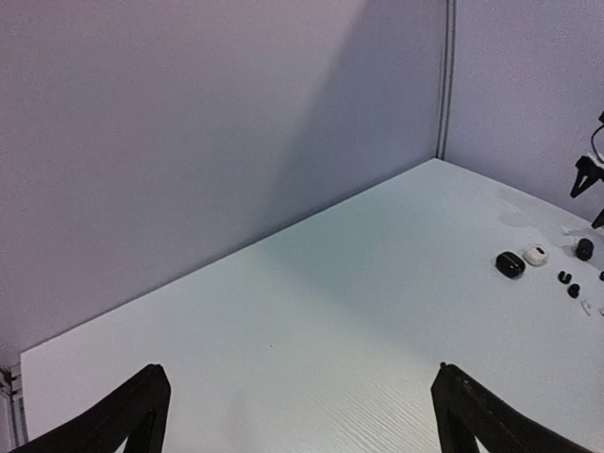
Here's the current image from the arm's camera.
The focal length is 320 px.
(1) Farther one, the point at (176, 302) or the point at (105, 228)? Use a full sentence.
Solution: In terms of distance to the camera, between the point at (176, 302) and the point at (105, 228) the larger belongs to the point at (176, 302).
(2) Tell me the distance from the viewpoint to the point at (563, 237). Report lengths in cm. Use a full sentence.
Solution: The point at (563, 237) appears at a camera distance of 53.5 centimeters.
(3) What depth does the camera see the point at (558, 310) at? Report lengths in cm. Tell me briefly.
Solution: The point at (558, 310) sits 38.2 centimeters from the camera.
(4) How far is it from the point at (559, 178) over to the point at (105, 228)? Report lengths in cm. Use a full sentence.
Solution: Going straight from the point at (559, 178) to the point at (105, 228) covers 100.2 centimeters.
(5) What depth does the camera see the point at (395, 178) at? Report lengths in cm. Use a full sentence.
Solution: The distance from the camera to the point at (395, 178) is 78.5 centimeters.
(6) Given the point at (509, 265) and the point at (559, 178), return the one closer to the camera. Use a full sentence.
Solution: In the comparison between the point at (509, 265) and the point at (559, 178), the closer to the camera is the point at (509, 265).
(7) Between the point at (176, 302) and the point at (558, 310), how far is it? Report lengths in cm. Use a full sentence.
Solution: A straight line from the point at (558, 310) to the point at (176, 302) would be 60.2 centimeters long.
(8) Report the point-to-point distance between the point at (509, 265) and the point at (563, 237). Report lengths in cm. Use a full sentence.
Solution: A straight line from the point at (509, 265) to the point at (563, 237) would be 24.0 centimeters long.
